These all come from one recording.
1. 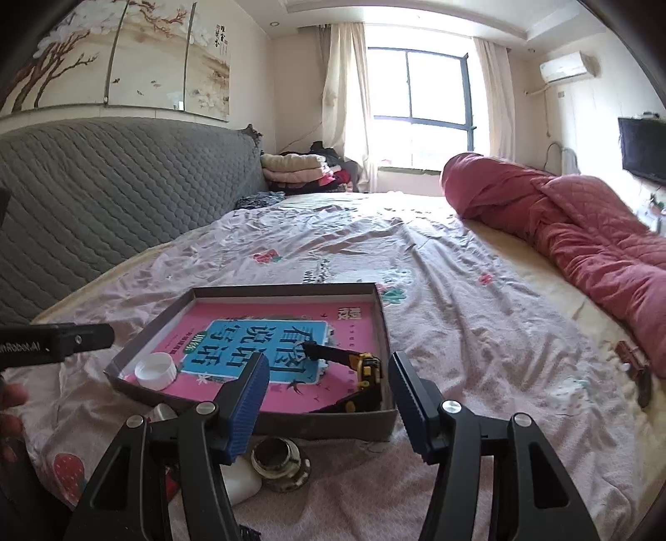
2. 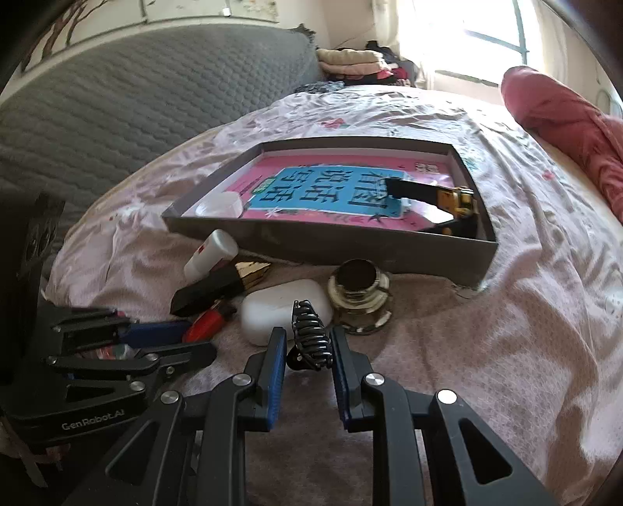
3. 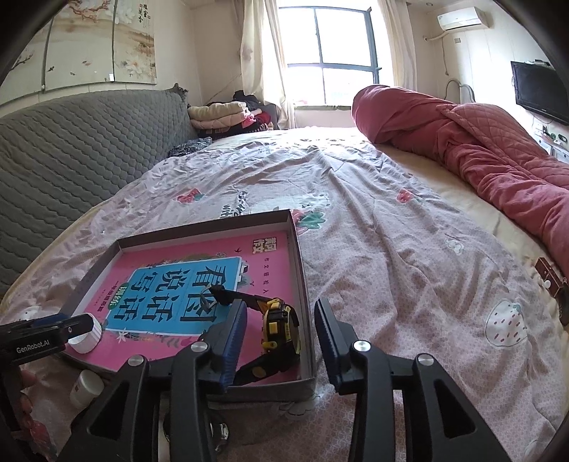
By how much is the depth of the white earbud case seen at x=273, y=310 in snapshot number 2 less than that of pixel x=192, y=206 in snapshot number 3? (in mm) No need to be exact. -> 304
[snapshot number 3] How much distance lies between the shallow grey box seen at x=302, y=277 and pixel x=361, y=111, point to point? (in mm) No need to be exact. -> 944
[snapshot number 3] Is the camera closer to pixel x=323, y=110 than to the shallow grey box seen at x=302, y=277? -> No.
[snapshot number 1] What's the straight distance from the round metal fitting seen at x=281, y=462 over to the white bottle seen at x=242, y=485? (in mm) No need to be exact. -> 38
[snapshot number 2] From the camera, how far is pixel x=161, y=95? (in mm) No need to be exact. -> 522
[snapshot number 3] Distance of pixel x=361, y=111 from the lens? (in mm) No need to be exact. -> 790
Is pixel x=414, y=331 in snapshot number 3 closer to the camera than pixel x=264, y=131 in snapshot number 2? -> Yes.
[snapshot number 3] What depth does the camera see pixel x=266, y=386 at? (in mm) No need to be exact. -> 102
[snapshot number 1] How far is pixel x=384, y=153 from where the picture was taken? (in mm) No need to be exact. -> 3064
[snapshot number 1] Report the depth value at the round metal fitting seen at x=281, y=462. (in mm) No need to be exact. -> 142
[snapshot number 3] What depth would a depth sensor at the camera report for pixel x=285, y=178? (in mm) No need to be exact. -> 511
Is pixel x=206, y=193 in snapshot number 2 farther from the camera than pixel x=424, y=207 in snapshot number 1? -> No.
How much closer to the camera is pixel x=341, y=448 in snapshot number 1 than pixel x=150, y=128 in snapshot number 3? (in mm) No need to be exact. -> 836
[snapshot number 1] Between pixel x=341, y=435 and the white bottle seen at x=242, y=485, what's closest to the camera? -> white bottle seen at x=242, y=485
